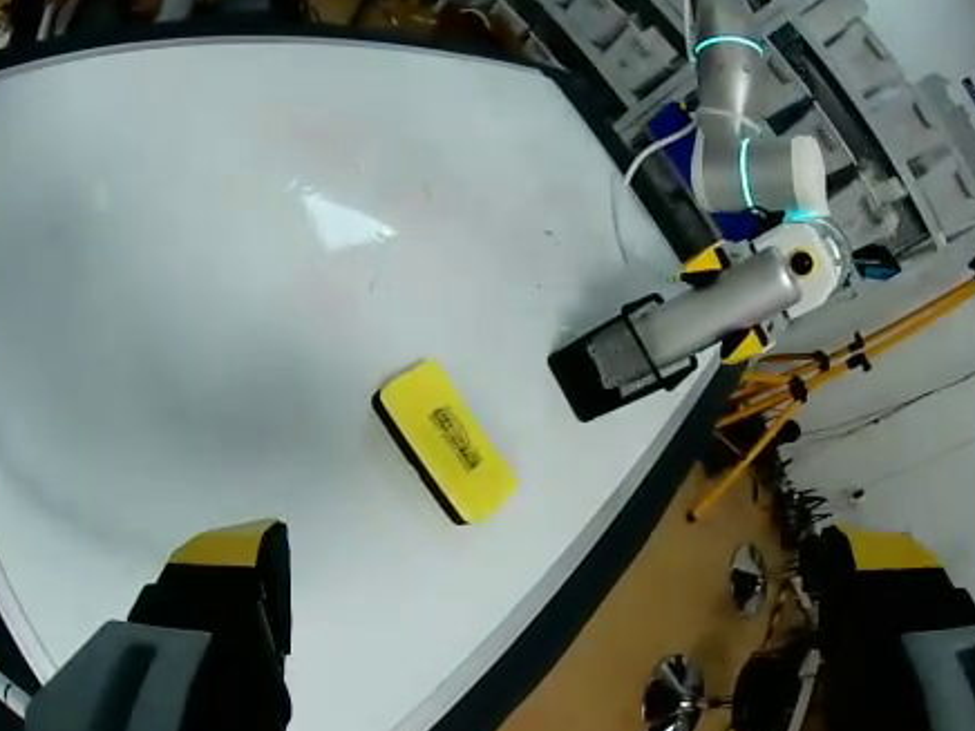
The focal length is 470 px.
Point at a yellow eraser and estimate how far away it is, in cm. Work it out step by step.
Position in the image: (421, 407)
Edges: (399, 377), (493, 511)
Apparent size = sqrt((493 - 399)^2 + (511 - 377)^2) = 164 px
Physical size: about 10.8 cm
Depth = focal length * physical size / apparent size = 470 * 10.8 / 164 = 31.0 cm
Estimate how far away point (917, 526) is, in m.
2.087
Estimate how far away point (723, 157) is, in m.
0.549
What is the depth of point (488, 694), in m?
0.245
